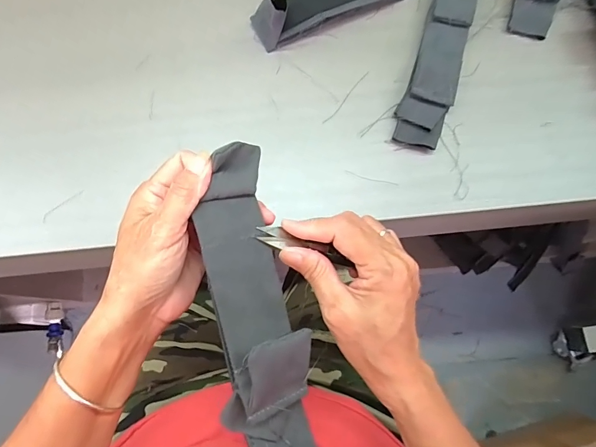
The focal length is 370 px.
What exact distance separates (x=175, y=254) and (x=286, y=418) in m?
0.14

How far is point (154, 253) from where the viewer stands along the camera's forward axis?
8.68 inches

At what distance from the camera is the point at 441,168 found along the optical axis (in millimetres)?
392

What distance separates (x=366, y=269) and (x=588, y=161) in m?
0.32

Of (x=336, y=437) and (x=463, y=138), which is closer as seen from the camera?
(x=336, y=437)

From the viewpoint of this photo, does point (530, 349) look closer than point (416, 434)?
No

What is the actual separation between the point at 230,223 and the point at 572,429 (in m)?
1.05

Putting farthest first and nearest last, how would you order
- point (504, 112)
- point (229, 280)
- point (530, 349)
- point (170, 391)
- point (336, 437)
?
point (530, 349)
point (504, 112)
point (170, 391)
point (336, 437)
point (229, 280)

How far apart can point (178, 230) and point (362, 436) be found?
0.779ft

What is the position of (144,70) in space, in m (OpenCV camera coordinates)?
(-0.172, -0.170, 0.409)

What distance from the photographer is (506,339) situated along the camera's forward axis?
1.04m

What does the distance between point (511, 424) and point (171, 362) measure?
990mm

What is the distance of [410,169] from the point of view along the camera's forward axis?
39.0 centimetres

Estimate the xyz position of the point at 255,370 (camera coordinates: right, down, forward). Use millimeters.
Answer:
(-25, 85, 210)

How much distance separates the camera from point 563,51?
0.43m

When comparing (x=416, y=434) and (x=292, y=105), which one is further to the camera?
(x=292, y=105)

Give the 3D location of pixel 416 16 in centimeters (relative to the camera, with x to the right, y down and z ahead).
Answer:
(13.1, -23.2, 43.5)

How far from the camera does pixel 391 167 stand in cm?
39.2

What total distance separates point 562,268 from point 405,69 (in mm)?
758

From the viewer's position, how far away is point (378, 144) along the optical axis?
0.40 metres

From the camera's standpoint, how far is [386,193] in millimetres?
386

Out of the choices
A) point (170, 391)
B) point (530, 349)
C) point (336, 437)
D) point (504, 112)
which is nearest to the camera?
point (336, 437)

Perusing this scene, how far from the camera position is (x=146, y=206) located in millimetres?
239
